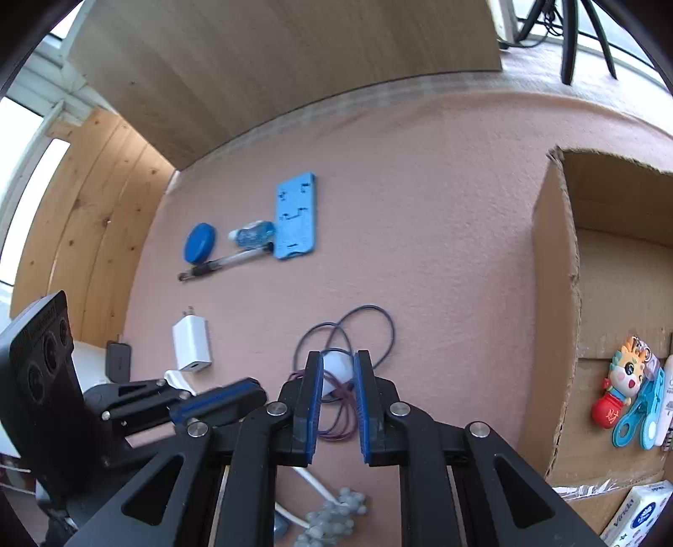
**Would you say pixel (532, 271) sits under 19 centimeters away from the camera? Reply YES or NO.**
YES

**Would you say pixel (322, 145) sits under 60 centimeters away from the camera? Reply YES or NO.**
YES

**Would you say pixel (369, 442) sits under 20 centimeters away from the camera? Reply YES or NO.**
YES

**Would you say pixel (425, 122) sits under 40 centimeters away from the camera? Reply YES or NO.**
YES

**Would you say pixel (532, 367) sits under 25 centimeters away from the camera? Reply YES or NO.**
YES

**Would you say pixel (529, 298) sits under 20 centimeters away from the camera? Reply YES or NO.**
YES

**How far apart, point to point, are pixel (322, 145) and pixel (532, 367) (cm)?**
Around 25.2 centimeters

